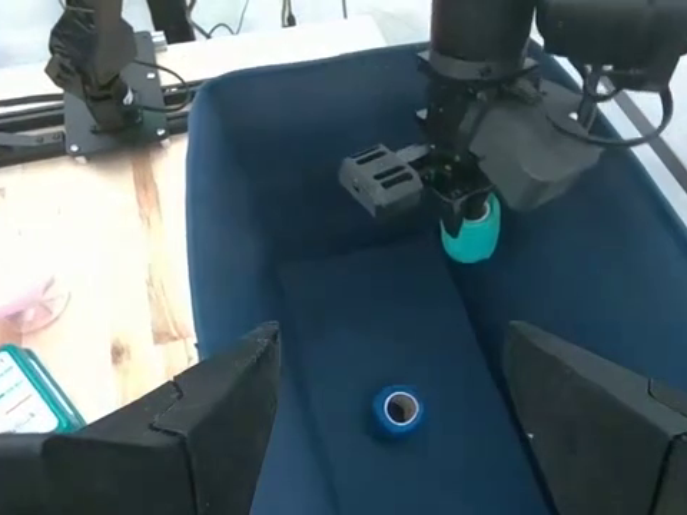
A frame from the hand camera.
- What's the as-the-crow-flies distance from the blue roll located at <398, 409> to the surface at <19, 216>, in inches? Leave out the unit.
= 19.7
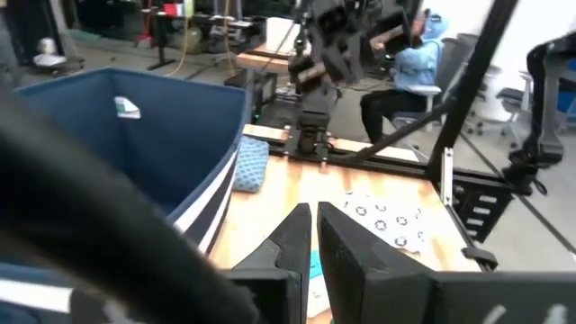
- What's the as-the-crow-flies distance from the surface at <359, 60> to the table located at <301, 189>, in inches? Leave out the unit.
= 14.4
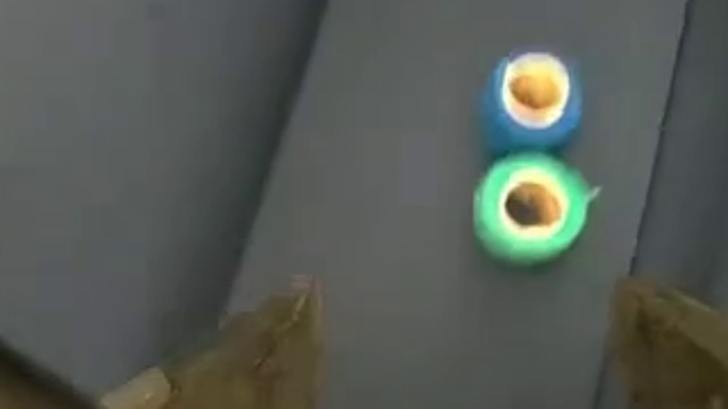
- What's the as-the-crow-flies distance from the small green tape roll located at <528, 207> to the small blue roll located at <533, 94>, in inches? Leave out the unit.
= 2.2
